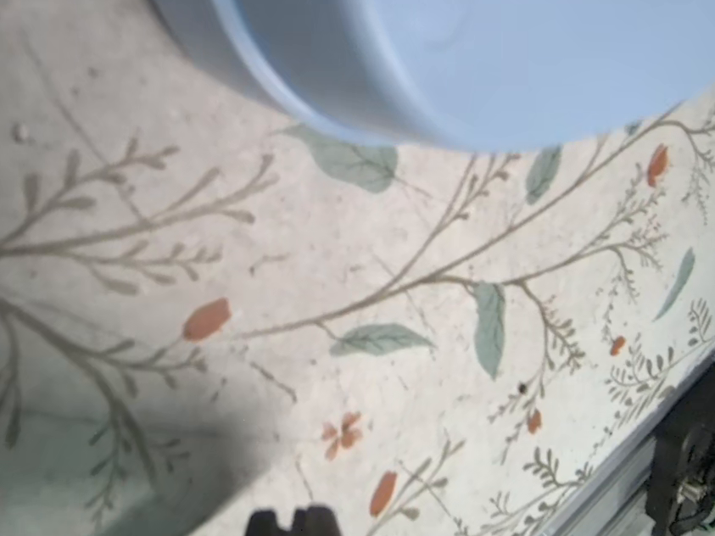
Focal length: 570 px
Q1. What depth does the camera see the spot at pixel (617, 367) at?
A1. ~8.1 inches.

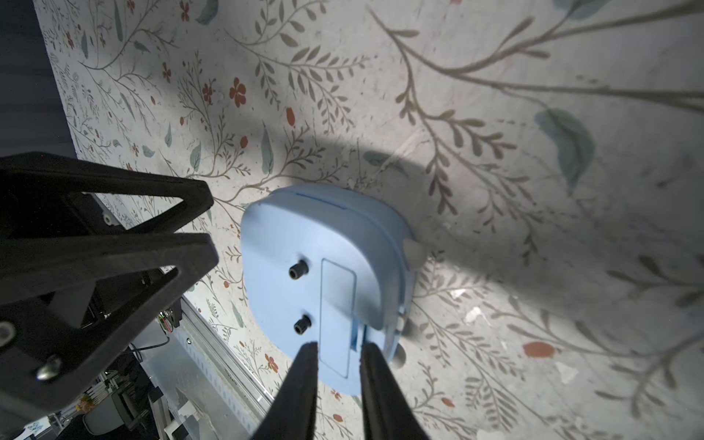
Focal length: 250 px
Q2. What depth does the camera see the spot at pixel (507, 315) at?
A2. ~4.2 inches.

